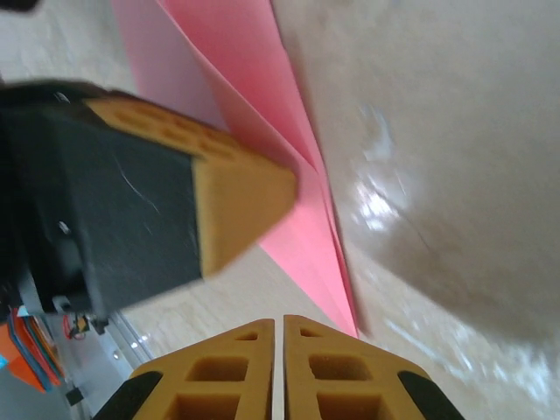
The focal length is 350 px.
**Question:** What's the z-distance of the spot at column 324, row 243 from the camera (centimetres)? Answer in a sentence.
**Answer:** The distance from the camera to the spot at column 324, row 243 comes out to 12 centimetres.

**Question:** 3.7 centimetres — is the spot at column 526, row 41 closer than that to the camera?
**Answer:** No.

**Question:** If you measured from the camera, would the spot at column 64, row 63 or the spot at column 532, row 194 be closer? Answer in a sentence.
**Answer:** Of the spot at column 532, row 194 and the spot at column 64, row 63, the one nearer the lens is the spot at column 532, row 194.

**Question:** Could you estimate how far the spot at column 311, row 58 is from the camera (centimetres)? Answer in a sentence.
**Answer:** The spot at column 311, row 58 sits 10 centimetres from the camera.

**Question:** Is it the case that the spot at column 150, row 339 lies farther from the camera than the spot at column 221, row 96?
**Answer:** Yes.

